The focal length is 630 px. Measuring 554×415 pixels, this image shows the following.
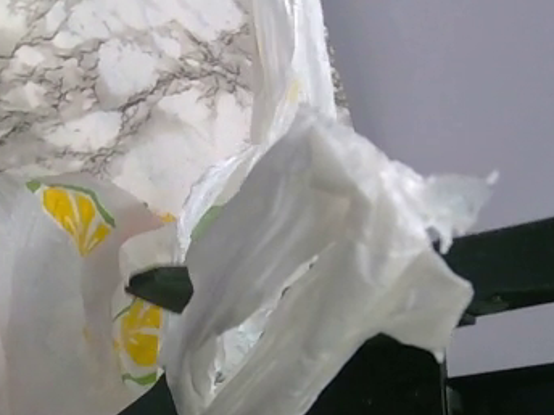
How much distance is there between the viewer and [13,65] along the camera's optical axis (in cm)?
40.7

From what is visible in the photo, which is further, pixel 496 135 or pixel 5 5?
pixel 496 135

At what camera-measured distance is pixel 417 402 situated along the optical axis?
18.2 cm

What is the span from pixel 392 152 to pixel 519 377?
0.68 metres

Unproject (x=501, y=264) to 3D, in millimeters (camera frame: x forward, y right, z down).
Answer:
(170, 59, 15)

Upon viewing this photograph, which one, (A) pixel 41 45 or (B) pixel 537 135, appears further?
(B) pixel 537 135

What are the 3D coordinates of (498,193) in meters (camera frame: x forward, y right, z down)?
(0.794, 0.270, -0.015)

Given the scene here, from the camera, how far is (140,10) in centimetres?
52.7

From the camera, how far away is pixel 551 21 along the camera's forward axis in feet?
2.40

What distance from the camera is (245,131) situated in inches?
24.46

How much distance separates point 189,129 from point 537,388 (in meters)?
0.42

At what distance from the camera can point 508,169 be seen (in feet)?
2.57

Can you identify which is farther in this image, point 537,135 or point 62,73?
point 537,135

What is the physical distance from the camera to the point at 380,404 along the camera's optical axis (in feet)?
0.62

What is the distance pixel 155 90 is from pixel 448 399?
1.309 feet

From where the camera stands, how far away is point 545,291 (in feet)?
0.53

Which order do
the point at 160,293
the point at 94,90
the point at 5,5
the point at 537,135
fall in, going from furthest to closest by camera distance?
the point at 537,135
the point at 94,90
the point at 5,5
the point at 160,293

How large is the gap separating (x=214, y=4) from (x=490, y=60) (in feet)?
1.12

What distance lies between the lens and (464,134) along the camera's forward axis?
2.617 feet

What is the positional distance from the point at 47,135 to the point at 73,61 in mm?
65

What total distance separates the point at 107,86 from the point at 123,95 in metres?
0.02

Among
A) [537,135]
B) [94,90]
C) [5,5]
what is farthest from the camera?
[537,135]

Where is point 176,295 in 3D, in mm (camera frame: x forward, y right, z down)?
(167, -27, 24)
